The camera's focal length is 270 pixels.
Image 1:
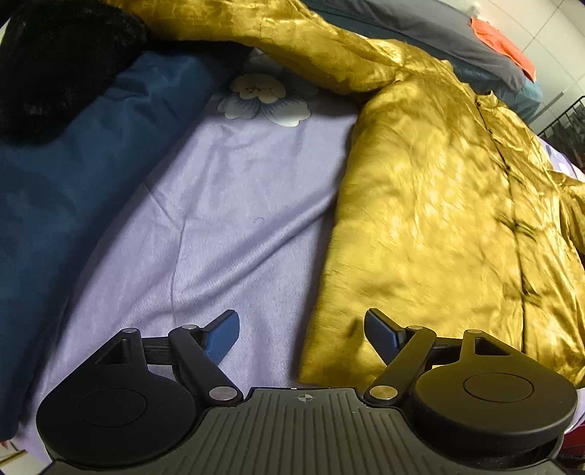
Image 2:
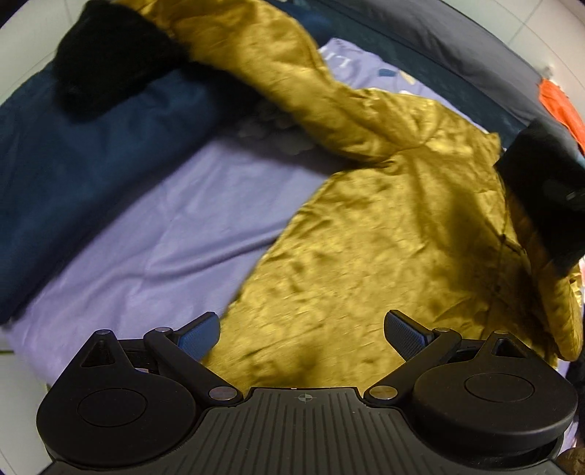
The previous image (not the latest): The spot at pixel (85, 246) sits 14.4 cm from the camera.
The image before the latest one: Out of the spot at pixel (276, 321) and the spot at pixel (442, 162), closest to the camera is the spot at pixel (276, 321).
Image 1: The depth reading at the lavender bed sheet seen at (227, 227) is 19.9 cm.
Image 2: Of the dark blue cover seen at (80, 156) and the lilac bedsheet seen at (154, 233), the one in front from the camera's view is the dark blue cover.
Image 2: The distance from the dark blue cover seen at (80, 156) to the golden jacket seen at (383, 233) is 30.0 cm.
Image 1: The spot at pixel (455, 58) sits 59.9 cm from the camera.
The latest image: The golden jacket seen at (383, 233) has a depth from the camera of 25.4 cm.
